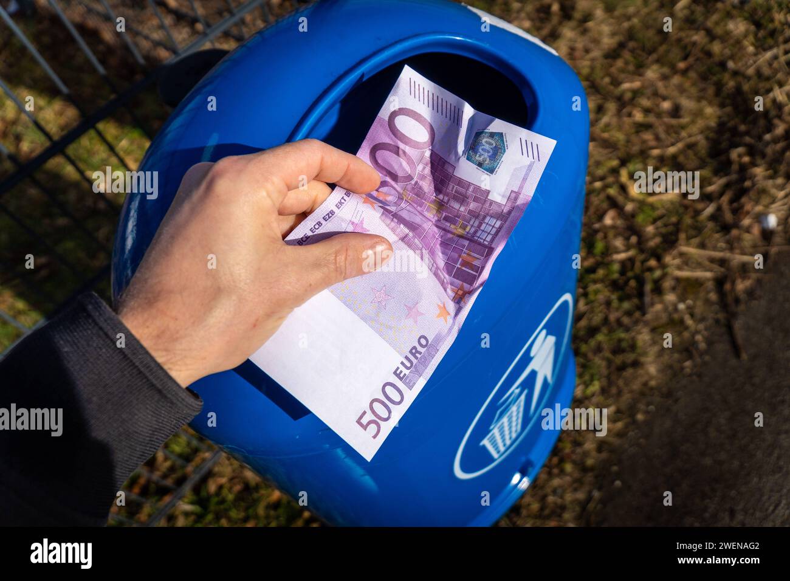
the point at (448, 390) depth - 36.4 centimeters
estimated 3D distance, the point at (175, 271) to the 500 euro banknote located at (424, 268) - 10.4 centimeters
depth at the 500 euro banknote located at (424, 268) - 35.4 centimeters
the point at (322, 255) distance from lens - 33.5 centimeters
